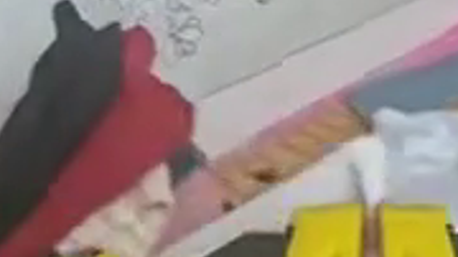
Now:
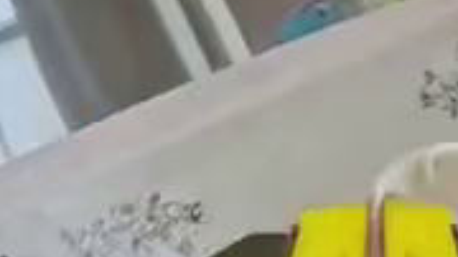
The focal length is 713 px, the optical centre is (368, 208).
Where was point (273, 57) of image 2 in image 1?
out of view
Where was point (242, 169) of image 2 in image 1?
out of view
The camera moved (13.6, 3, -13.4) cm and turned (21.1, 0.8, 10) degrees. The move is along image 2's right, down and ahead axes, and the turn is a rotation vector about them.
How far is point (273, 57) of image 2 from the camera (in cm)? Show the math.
Same point in image 1: out of view, so can't triangulate
Depth by eye ≈ 152.1 cm
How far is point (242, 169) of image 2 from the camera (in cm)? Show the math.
Same point in image 1: out of view, so can't triangulate
Depth by eye ≈ 142.2 cm
